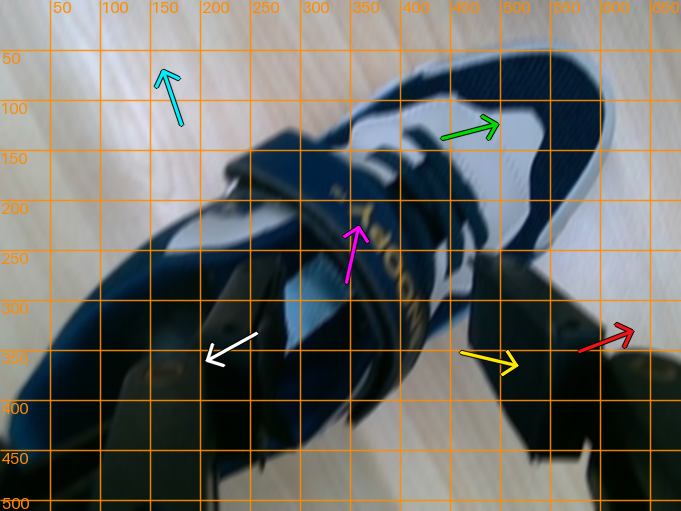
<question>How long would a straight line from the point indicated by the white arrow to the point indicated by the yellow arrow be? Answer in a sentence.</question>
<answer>The 3D distance between the point indicated by the white arrow and the point indicated by the yellow arrow comes to 0.053 meters.</answer>
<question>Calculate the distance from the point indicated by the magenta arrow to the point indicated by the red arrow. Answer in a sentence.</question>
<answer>The point indicated by the red arrow lies at a distance from the point indicated by the magenta arrow of about 0.163 meters.</answer>
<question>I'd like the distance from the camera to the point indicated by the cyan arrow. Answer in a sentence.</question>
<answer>In this image, the depth of the point indicated by the cyan arrow is roughly 0.193 meters.</answer>
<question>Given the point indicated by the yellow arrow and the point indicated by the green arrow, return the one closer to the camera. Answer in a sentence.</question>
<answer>Measured from the camera, the closer of the point indicated by the yellow arrow and the point indicated by the green arrow is the point indicated by the yellow arrow.</answer>
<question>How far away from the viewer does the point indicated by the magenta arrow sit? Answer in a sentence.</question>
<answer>As far as I can tell, the point indicated by the magenta arrow is 0.111 meters from the camera.</answer>
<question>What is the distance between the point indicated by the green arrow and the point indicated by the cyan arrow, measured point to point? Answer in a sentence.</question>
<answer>Going straight from the point indicated by the green arrow to the point indicated by the cyan arrow covers 0.137 meters.</answer>
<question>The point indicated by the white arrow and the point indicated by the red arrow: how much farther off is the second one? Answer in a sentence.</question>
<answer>From the viewpoint, the point indicated by the red arrow is farther than the point indicated by the white arrow by approximately 0.135 meters.</answer>
